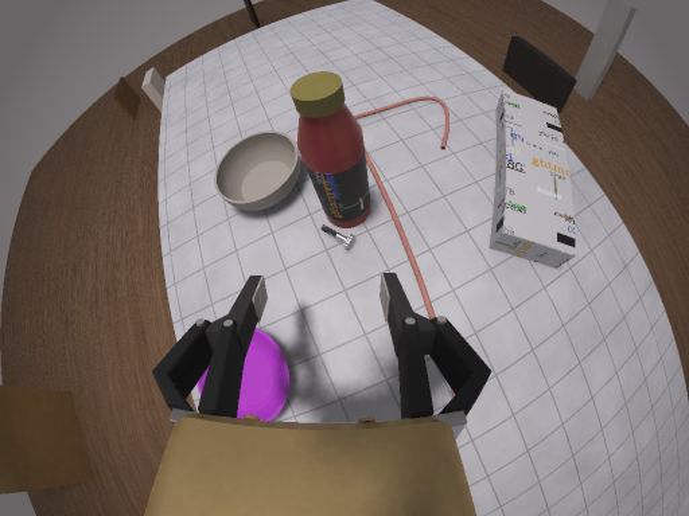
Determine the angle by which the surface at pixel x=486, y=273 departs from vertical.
90°
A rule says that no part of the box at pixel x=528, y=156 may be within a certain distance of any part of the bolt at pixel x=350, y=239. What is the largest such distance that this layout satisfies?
12.5 cm
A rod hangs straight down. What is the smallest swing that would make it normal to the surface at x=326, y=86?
0°
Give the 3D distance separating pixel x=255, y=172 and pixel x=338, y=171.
16.1 cm
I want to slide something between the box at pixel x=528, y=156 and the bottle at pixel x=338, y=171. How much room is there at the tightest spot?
11.8 cm
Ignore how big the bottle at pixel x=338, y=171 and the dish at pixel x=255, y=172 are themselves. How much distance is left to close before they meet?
3.0 cm
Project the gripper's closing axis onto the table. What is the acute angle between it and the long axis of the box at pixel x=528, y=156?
70°
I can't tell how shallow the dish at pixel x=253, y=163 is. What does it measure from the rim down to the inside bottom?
3.3 cm
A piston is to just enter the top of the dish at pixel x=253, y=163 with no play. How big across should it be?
8.8 cm
